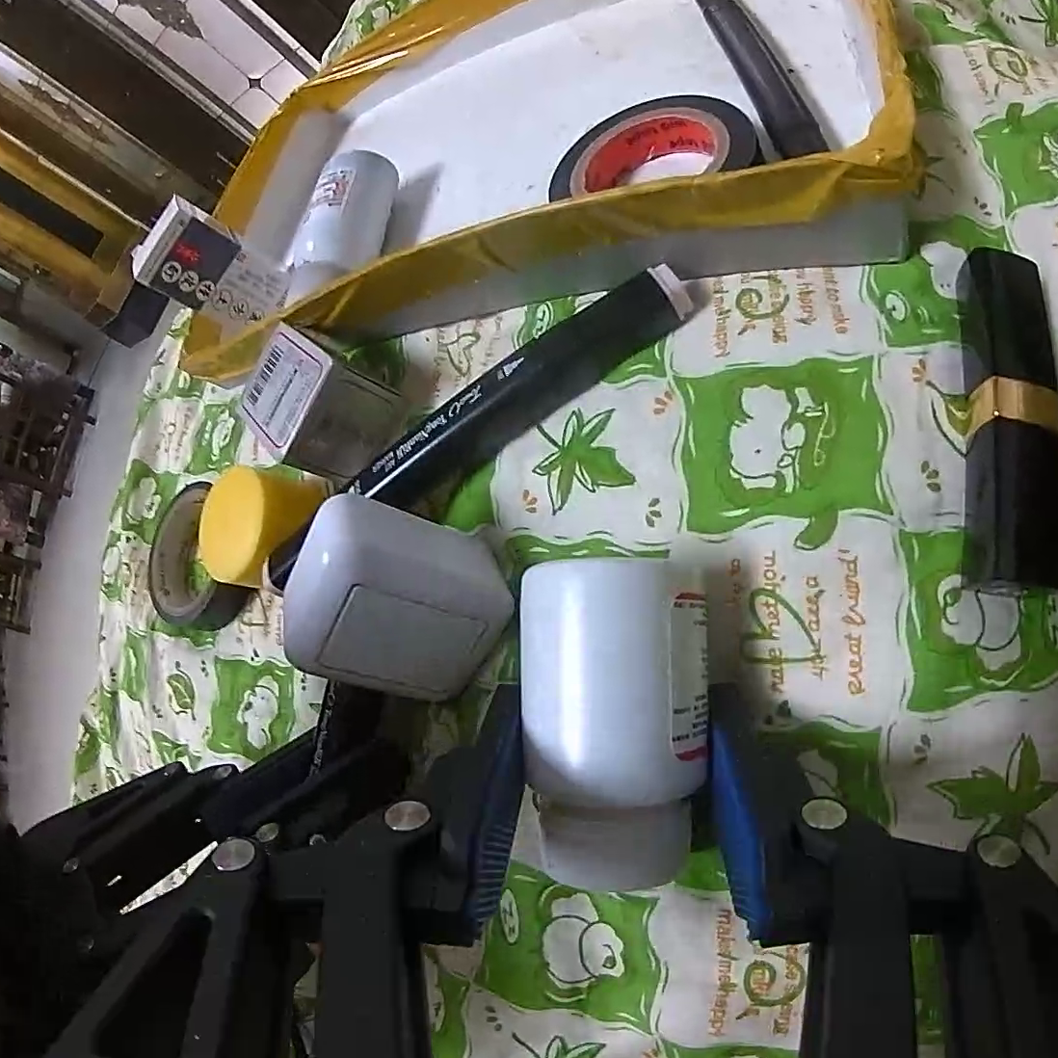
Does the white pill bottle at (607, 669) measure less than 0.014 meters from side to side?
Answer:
no
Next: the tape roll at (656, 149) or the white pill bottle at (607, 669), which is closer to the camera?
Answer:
white pill bottle
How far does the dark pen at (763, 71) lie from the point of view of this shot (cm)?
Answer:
13.1
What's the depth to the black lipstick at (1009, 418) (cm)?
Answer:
9.3
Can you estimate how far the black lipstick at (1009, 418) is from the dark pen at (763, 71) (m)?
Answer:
0.128
